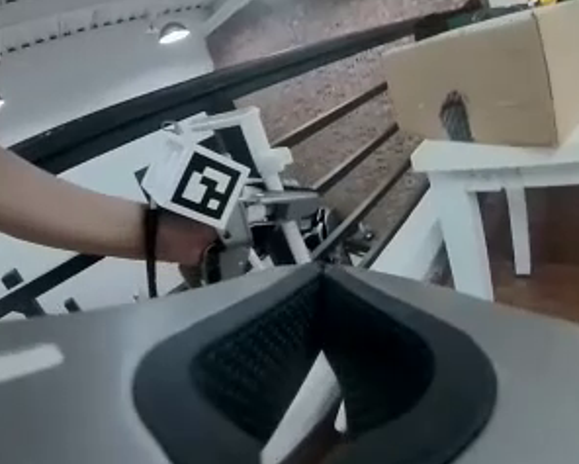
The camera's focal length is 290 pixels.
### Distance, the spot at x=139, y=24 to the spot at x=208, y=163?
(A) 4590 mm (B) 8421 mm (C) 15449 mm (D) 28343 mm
A

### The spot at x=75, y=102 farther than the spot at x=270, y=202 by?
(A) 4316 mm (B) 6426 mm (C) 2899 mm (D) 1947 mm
C

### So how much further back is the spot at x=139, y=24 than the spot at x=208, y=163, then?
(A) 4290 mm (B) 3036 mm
B

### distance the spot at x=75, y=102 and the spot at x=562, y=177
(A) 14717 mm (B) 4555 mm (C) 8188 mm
B

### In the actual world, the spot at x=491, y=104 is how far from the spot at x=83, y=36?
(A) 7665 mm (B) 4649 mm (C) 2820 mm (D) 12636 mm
B

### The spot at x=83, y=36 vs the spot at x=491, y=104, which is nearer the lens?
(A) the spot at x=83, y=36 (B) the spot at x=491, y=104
B

